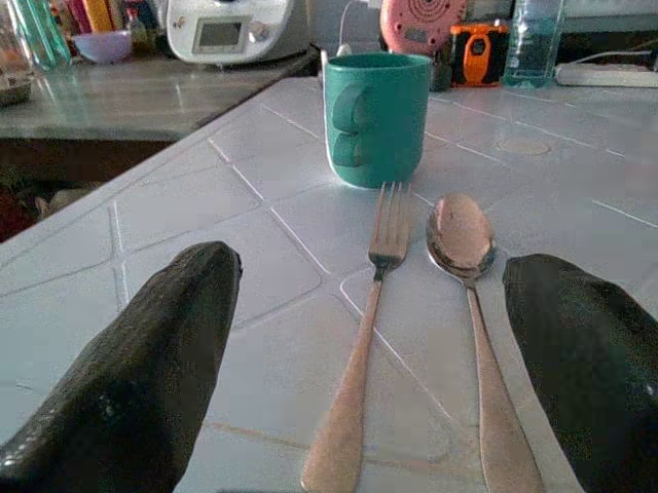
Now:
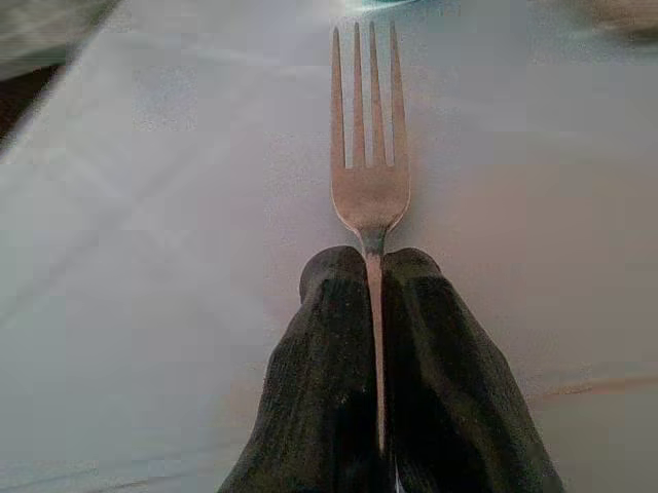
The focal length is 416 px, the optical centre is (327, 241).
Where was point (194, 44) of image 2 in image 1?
[256, 160]
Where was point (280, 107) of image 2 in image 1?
[270, 218]
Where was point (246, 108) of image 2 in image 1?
[253, 212]
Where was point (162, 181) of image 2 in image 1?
[182, 239]
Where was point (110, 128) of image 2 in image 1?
[175, 198]
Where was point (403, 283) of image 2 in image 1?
on the gripper
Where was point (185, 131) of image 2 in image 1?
[213, 215]
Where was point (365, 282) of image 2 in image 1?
on the gripper
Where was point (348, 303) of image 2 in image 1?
on the gripper
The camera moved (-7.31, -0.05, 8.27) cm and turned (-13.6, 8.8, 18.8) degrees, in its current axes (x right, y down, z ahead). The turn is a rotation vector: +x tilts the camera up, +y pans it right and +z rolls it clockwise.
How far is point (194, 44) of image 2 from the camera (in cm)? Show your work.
Match in image 1: (256, 160)
Lens distortion: small
With the camera's turn undone = (256, 160) rotated by (13.6, -8.8, -18.8) degrees = (138, 89)
Shift in x = 138 - 194 = -56 px
Pixels from centre = 138 - 327 = -189 px
Depth = (focal length × move right - pixels from centre × move ahead) / shift = (416 × (-7.31) - (-189) × 8.27) / (-56) = (-3040.96 - (-1563.03)) / (-56) = -1477.93 / (-56) = 26.4 cm
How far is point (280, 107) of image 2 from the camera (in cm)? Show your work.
Match in image 1: (270, 218)
Lens distortion: small
With the camera's turn undone = (270, 218) rotated by (13.6, -8.8, -18.8) degrees = (179, 147)
Shift in x = 179 - 280 = -101 px
Pixels from centre = 179 - 327 = -148 px
Depth = (focal length × move right - pixels from centre × move ahead) / shift = (416 × (-7.31) - (-148) × 8.27) / (-101) = (-3040.96 - (-1223.96)) / (-101) = -1817 / (-101) = 18.0 cm
